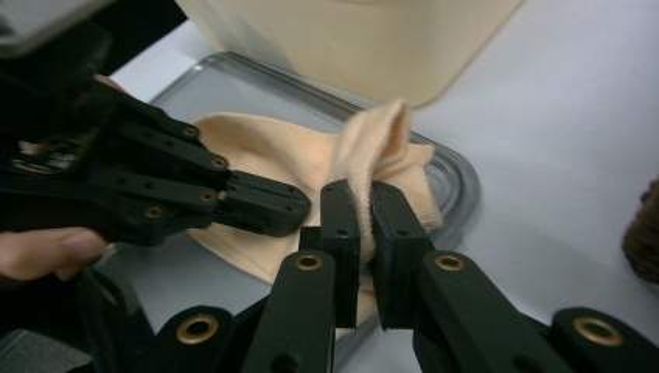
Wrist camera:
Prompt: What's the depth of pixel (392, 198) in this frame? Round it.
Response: Pixel (392, 198) has a depth from the camera of 9 centimetres.

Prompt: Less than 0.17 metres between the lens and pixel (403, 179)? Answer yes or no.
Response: yes

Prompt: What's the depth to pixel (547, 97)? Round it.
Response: From where the picture was taken, pixel (547, 97) is about 18 centimetres away.

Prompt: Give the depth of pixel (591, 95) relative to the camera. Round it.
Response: The z-distance from the camera to pixel (591, 95) is 17 centimetres.

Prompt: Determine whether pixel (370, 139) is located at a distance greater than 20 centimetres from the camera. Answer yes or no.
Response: no

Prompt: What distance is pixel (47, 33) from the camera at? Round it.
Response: The camera is separated from pixel (47, 33) by 11 centimetres.

